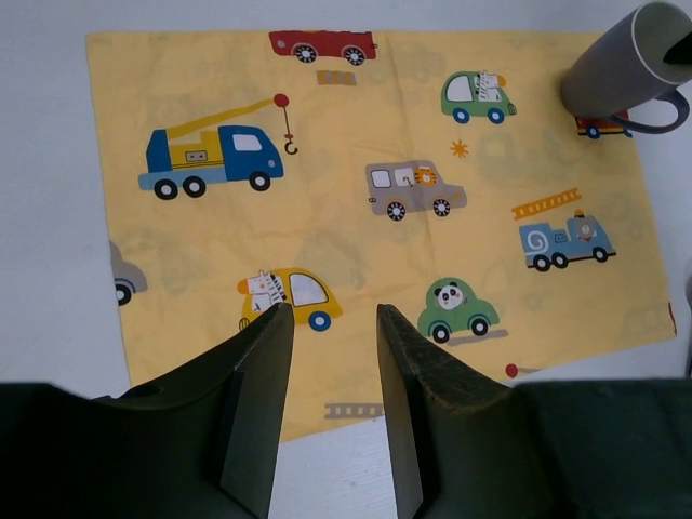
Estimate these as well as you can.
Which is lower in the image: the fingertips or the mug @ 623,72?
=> The fingertips.
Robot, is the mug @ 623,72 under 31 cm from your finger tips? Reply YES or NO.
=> NO.
